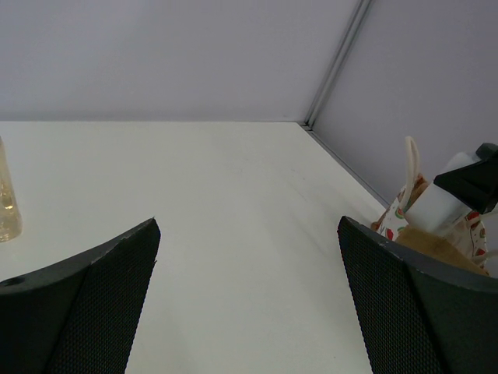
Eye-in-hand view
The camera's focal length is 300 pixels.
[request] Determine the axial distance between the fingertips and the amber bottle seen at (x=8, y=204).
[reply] 5.9 in
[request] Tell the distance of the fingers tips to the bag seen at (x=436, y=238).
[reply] 15.3 in
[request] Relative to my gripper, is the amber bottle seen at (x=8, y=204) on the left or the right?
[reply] left
